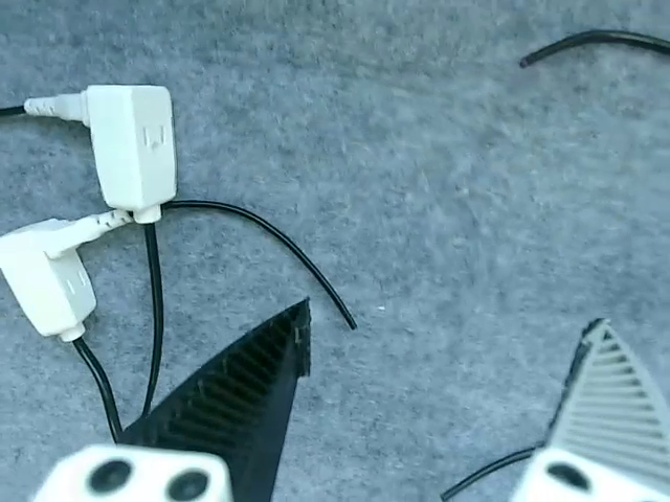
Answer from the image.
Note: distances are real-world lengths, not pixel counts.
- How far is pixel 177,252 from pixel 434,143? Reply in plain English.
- The real-world distance between pixel 177,252 and pixel 434,143 is approximately 0.129 meters.
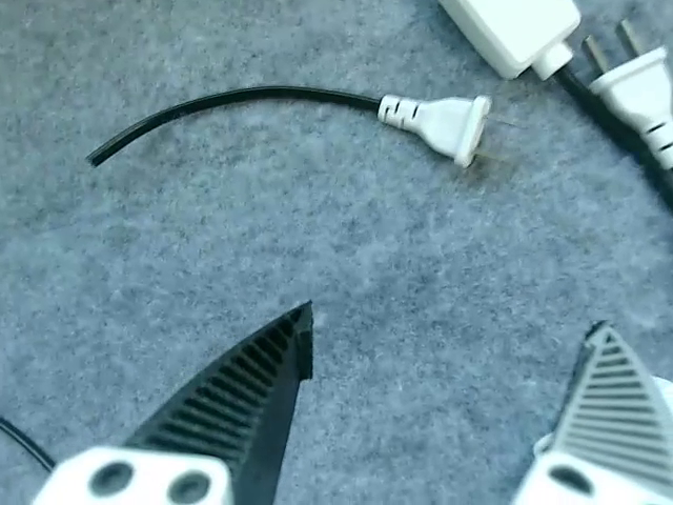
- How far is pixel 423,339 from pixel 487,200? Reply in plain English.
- The real-world distance between pixel 423,339 and pixel 487,200 is approximately 0.055 meters.
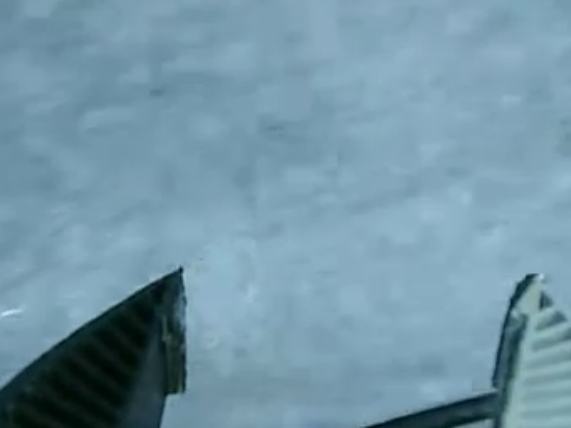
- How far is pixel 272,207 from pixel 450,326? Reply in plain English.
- The real-world distance between pixel 272,207 and pixel 450,326 is approximately 0.049 meters.
